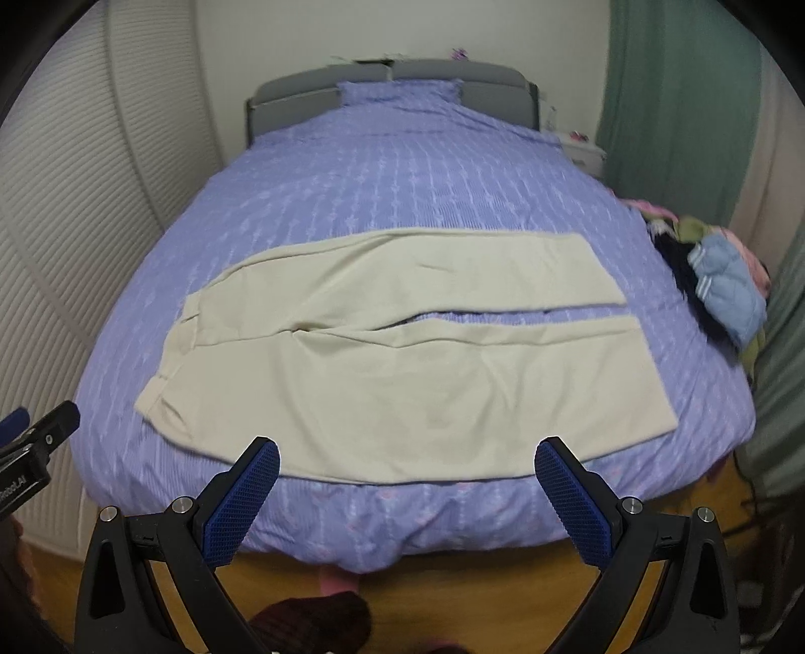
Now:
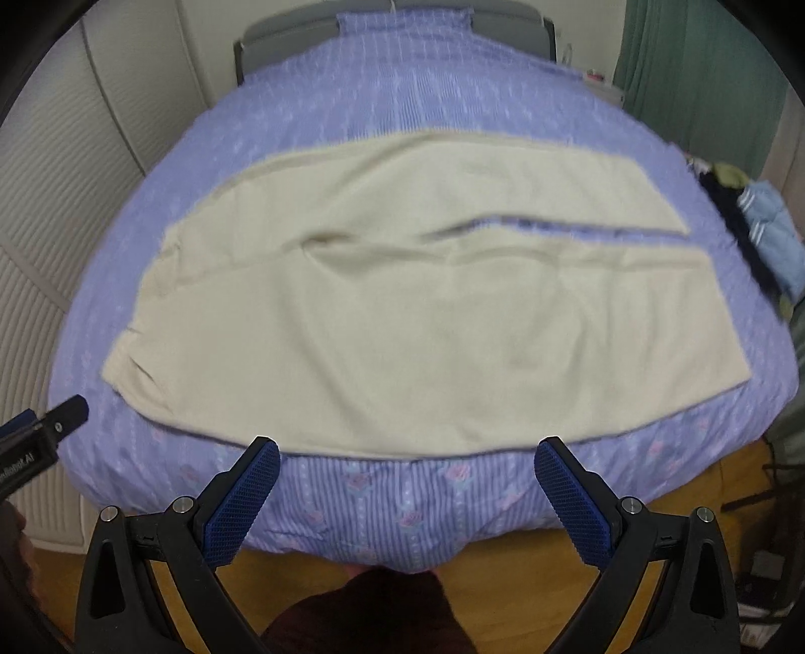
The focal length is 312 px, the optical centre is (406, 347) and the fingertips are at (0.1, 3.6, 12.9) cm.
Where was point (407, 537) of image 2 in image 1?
[353, 540]
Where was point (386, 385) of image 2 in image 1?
[341, 431]
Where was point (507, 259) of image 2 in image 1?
[439, 343]
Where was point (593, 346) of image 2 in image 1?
[500, 409]
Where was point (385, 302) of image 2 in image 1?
[346, 375]
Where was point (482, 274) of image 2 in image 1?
[417, 357]
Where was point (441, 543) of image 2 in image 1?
[378, 548]
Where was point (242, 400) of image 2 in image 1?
[245, 436]
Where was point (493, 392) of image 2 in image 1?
[415, 441]
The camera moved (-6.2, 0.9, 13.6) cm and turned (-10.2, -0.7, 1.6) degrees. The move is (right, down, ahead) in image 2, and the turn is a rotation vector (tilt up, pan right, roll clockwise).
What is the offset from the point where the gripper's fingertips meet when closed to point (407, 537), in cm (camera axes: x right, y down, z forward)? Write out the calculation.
Match in image 1: (353, 540)
Lens distortion: too large to triangulate
Depth by eye ≈ 26.4 cm
Right of the camera ≈ 0.1 cm
Down from the camera ≈ 18.6 cm
From the fingertips = (right, down, depth) - fingertips = (0.1, 18.6, 26.4) - (0.1, 3.6, 12.9) = (0.0, 15.0, 13.5) cm
Would closing now pinch that exact spot? no
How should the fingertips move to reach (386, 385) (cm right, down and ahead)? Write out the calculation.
Match in image 1: (341, 431)
Lens distortion: too large to triangulate
Depth by eye ≈ 28.9 cm
Right of the camera = (x - centre x) × depth / focal length = (386 - 406) × 28.9 / 312 = -1.9 cm
Down from the camera = (y - centre y) × depth / focal length = (385 - 347) × 28.9 / 312 = 3.5 cm
From the fingertips = (right, down, depth) - fingertips = (-1.9, 3.5, 28.9) - (0.1, 3.6, 12.9) = (-2.0, -0.1, 16.0) cm
Would closing now pinch that exact spot? no
